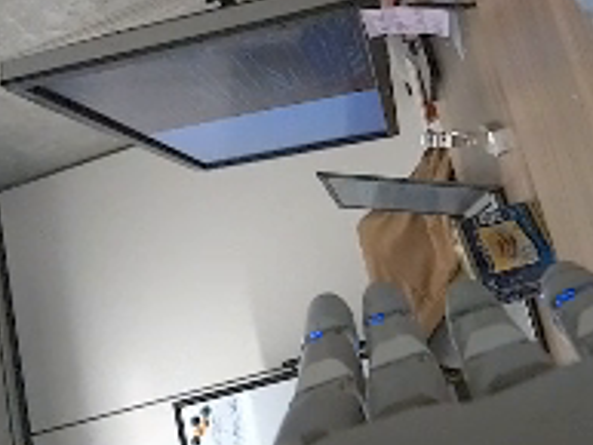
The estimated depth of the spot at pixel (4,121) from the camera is 2.149m.
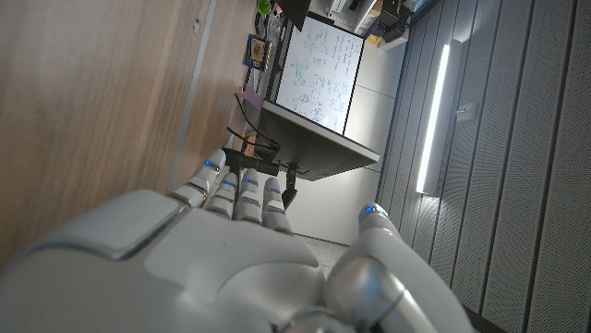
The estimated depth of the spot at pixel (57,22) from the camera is 0.099m.
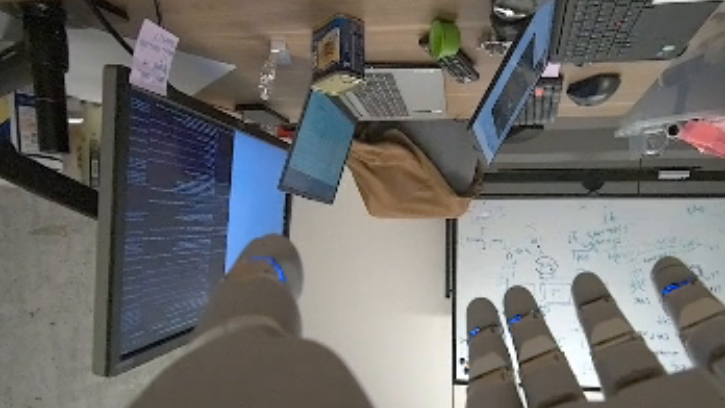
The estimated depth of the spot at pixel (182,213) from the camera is 0.817m.
